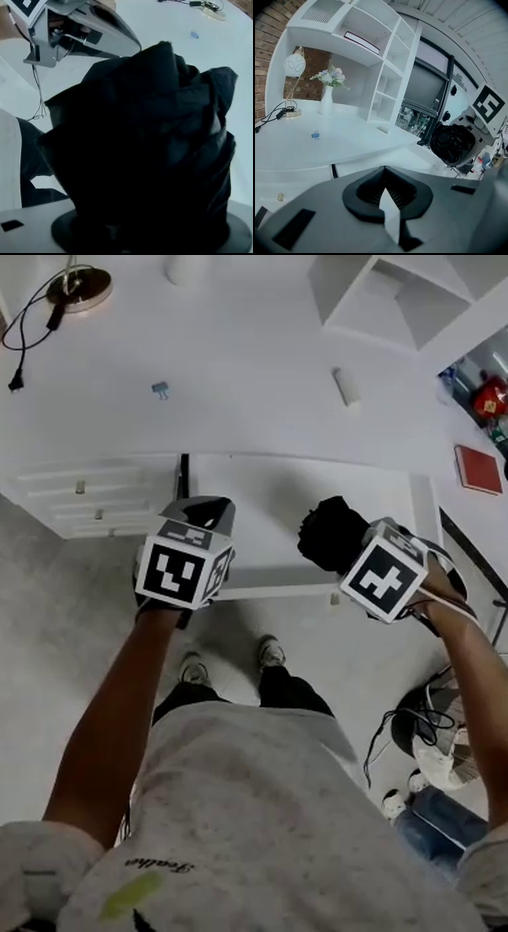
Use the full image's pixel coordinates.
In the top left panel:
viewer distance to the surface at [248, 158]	16.9 centimeters
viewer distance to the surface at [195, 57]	24.9 centimeters
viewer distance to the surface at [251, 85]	22.3 centimeters
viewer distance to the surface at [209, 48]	26.3 centimeters
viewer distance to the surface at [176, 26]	29.5 centimeters
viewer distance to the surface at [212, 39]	27.9 centimeters
